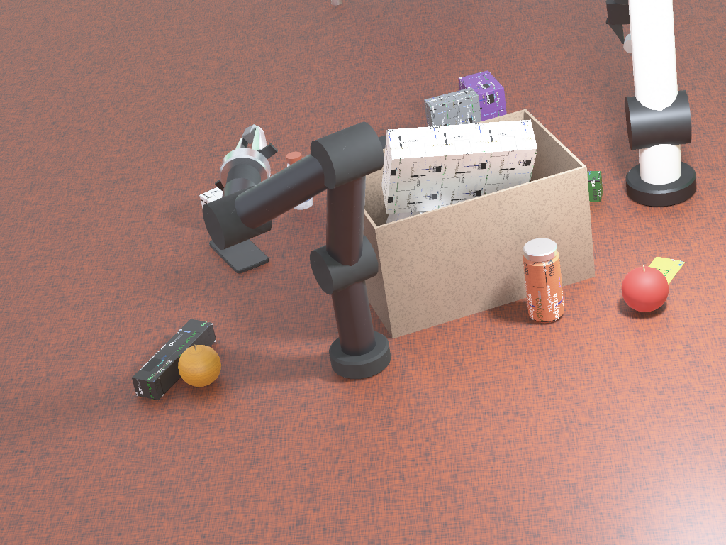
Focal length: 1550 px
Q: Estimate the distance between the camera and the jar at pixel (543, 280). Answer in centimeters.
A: 257
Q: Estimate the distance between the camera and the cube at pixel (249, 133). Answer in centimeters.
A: 263
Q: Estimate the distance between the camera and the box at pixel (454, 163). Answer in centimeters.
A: 256
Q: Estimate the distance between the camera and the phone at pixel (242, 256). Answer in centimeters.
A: 294
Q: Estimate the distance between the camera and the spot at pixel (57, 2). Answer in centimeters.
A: 428
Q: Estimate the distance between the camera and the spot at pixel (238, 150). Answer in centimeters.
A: 253
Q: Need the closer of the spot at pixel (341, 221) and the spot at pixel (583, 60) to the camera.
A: spot at pixel (341, 221)
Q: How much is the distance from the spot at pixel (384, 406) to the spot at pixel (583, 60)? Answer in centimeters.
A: 129
